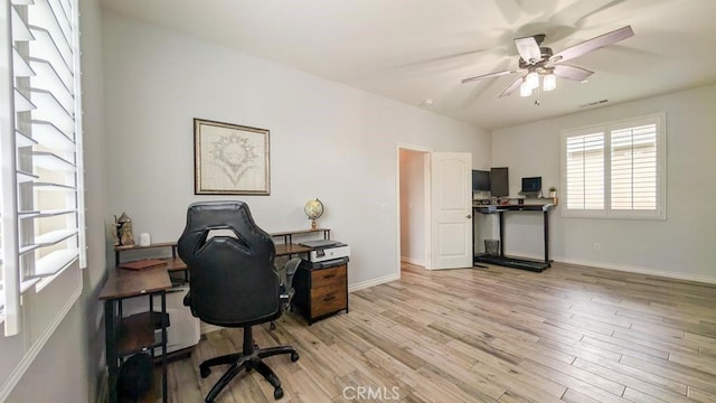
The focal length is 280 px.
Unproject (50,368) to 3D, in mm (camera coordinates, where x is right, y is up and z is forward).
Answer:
(-1078, -587, 982)

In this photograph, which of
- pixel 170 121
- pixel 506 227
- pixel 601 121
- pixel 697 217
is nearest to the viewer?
pixel 170 121

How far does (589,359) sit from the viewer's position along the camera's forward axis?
2158 millimetres

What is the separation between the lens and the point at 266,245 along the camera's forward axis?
1.76 m

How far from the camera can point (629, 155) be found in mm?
4539

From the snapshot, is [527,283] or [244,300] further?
[527,283]

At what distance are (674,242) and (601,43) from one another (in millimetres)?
3905

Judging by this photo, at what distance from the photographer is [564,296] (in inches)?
138

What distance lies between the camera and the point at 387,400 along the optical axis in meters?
1.77

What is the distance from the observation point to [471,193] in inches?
205

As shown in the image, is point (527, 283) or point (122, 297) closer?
point (122, 297)

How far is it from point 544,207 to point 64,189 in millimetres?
5900

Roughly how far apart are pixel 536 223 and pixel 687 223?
6.39 feet

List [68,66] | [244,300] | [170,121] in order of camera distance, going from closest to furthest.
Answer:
1. [68,66]
2. [244,300]
3. [170,121]

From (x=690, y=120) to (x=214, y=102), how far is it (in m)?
6.37

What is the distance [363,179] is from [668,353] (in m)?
3.33

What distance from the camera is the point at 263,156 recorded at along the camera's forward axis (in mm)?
3027

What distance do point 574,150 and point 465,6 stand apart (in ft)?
14.0

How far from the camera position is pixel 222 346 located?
2.44m

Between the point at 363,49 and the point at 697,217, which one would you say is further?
the point at 697,217

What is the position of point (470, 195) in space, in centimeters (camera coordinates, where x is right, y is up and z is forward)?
(207, 11, 516)

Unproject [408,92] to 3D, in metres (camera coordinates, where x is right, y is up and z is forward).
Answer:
(0.73, 1.57, 4.02)

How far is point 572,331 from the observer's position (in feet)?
8.56
